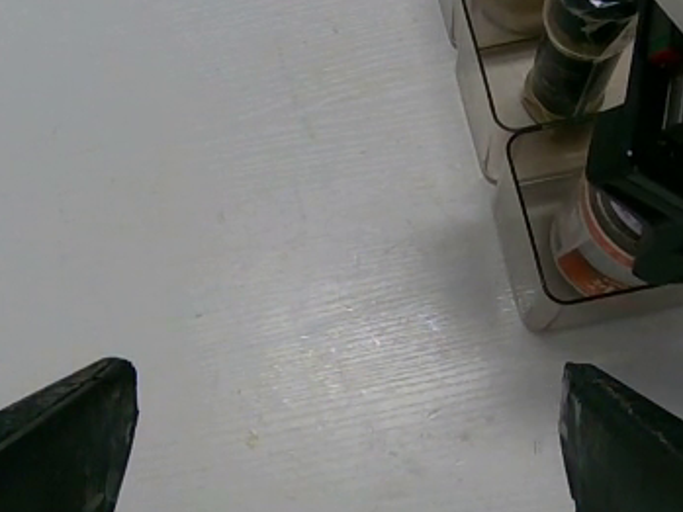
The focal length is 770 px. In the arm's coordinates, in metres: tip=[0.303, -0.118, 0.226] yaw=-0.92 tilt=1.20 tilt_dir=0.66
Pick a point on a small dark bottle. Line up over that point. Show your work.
Small dark bottle: at (591, 0)
Going straight down, the gripper lands at: (372, 474)
Error right in the picture ~ 0.086 m
Error up in the picture ~ 0.166 m
Picture right, in the arm's axes = (cos(yaw), sin(yaw)) = (cos(-0.92), sin(-0.92)) = (0.606, -0.796)
Picture up, in the arm's axes = (-sin(yaw), cos(yaw)) = (0.796, 0.606)
Move = error right * picture right + error up * picture up = 0.086 * (0.606, -0.796) + 0.166 * (0.796, 0.606) = (0.184, 0.032) m
New position = tip + move = (0.303, -0.118) + (0.184, 0.032) = (0.487, -0.086) m
Distance to move = sqrt(0.184**2 + 0.032**2) = 0.187 m
Lined up to begin with (within 0.02 m)? 0.187 >= 0.02, so no
